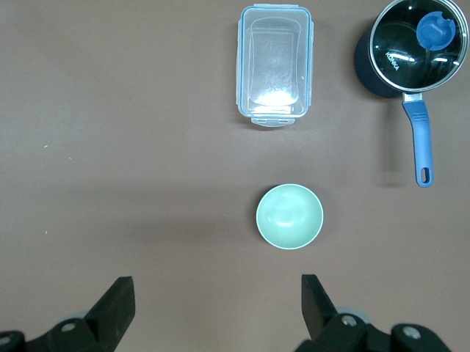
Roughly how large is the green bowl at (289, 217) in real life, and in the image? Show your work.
True size ≈ 13.8 cm
Edges: (255, 217), (323, 217)
Size in pixels = 323 - 255 = 68 px
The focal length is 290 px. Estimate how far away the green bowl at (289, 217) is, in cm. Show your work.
Distance from the camera = focal length × true size / size in pixels = 290 × 13.8 / 68 = 58.9 cm
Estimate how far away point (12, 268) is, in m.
0.640
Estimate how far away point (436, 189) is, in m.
0.606
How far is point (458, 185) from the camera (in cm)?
60.3
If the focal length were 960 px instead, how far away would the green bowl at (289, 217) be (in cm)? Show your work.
Distance from the camera = focal length × true size / size in pixels = 960 × 13.8 / 68 = 194.8 cm
